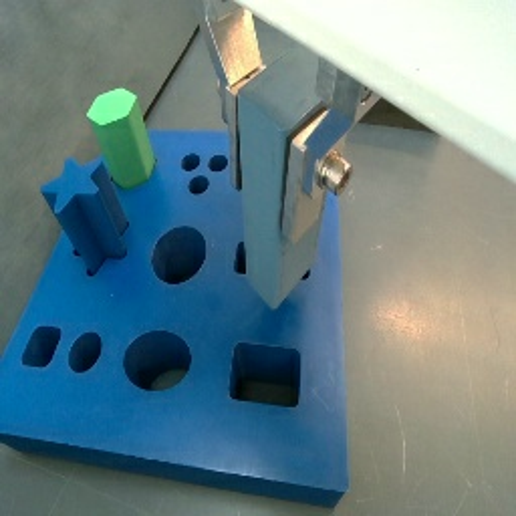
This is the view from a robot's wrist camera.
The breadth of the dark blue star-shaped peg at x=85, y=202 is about 4 cm.
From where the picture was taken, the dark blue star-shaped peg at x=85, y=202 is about 22 cm away.
